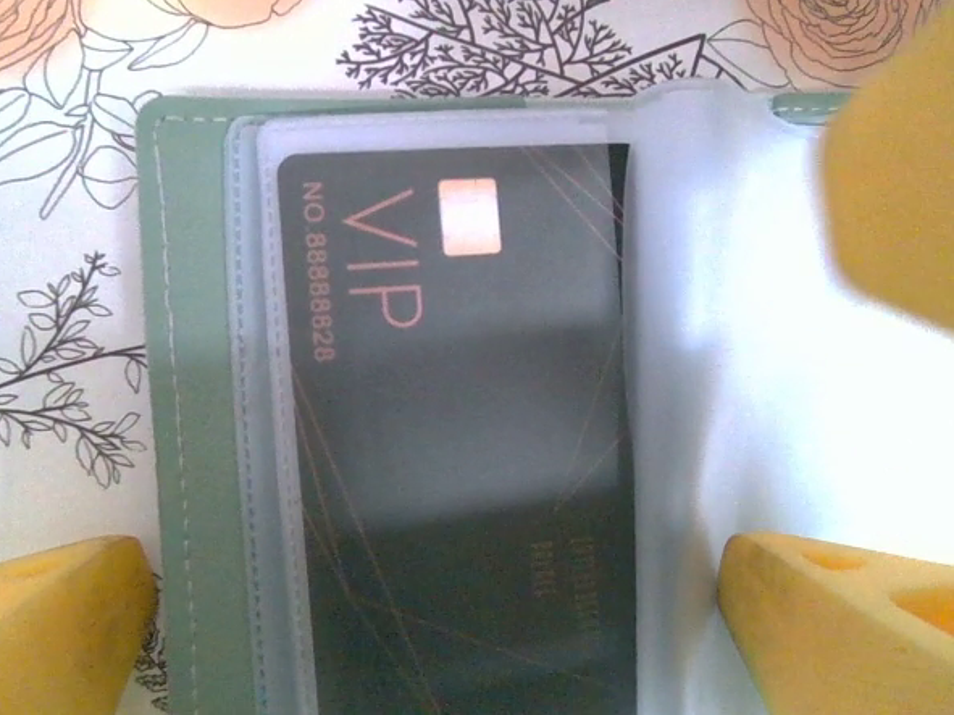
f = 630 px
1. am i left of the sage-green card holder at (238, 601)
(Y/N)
N
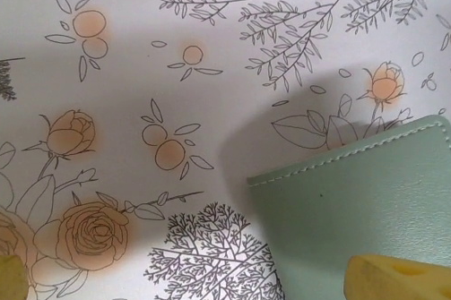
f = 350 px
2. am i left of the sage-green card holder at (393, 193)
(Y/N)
Y
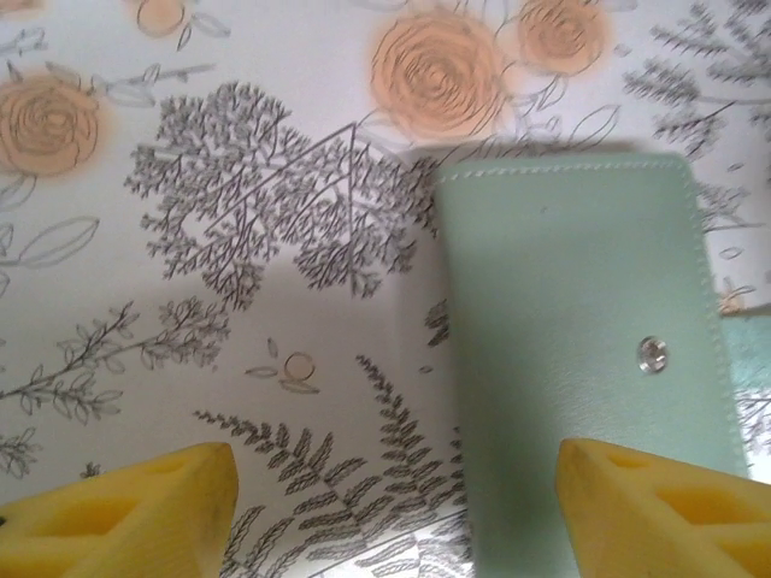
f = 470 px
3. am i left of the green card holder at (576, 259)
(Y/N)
Y
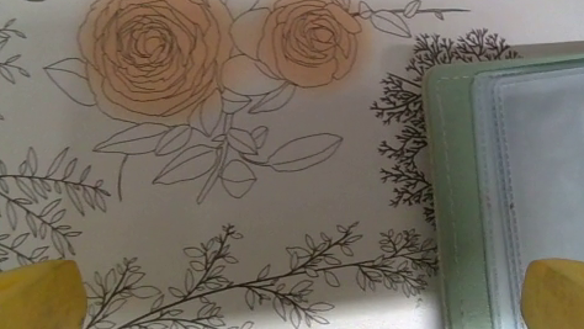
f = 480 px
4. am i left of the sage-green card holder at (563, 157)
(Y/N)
Y
